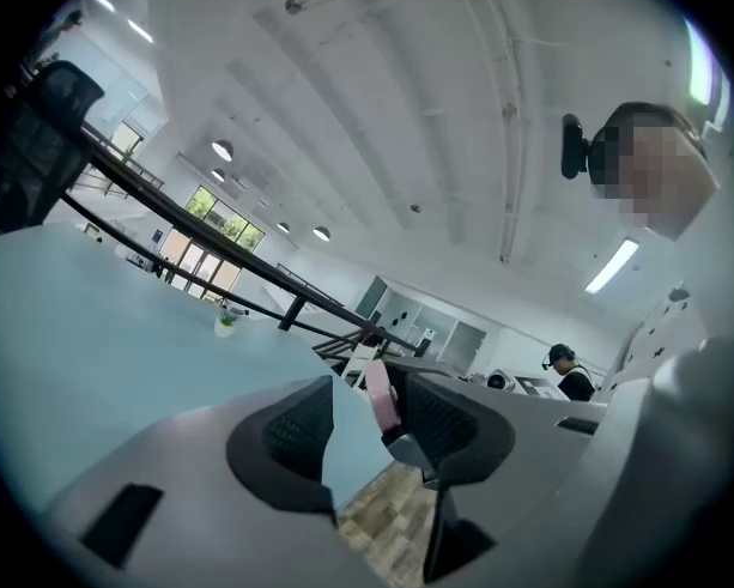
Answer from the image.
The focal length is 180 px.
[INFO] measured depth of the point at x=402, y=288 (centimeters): 565
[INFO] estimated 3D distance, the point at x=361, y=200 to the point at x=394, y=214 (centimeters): 110
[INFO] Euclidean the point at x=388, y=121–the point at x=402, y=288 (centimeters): 438
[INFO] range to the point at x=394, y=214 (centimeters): 440
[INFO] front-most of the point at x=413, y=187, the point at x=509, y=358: point at x=509, y=358
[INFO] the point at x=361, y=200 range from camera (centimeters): 471
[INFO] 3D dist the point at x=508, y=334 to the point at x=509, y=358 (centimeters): 46
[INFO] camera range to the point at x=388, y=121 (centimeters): 215
